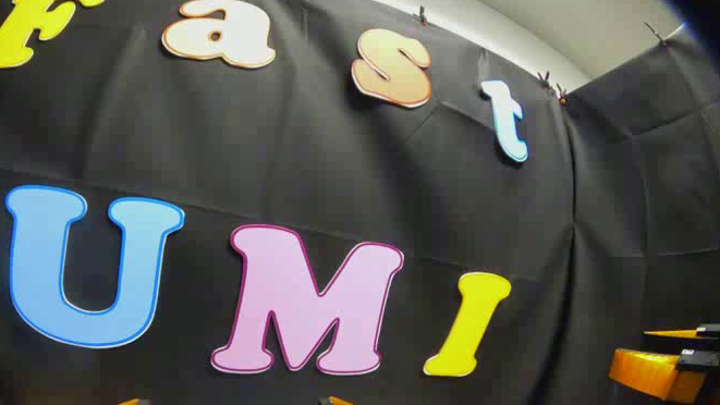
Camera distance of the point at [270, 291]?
From the look of it, the point at [270, 291] is 56.0 centimeters from the camera.
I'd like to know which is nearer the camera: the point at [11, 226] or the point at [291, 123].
Measured from the camera, the closer of the point at [11, 226] and the point at [291, 123] is the point at [11, 226].
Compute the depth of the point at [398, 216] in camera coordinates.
Relative to the camera, the point at [398, 216] sits at a depth of 70.1 centimeters.
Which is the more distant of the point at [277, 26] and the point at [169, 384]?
Comparing the point at [277, 26] with the point at [169, 384], the object at greater depth is the point at [277, 26].
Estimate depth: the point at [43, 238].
The camera depth at the point at [43, 238] is 38.7 centimeters.
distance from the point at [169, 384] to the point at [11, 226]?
The point at [11, 226] lies at a distance from the point at [169, 384] of about 44.0 centimeters.
